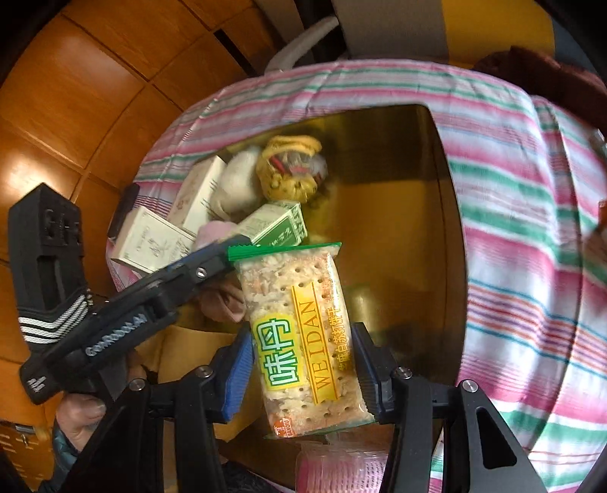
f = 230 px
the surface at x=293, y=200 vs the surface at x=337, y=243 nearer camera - The surface at x=337, y=243
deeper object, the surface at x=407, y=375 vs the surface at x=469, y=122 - The surface at x=469, y=122
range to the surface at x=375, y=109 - 7.7 inches
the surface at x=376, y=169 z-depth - 8.0 inches
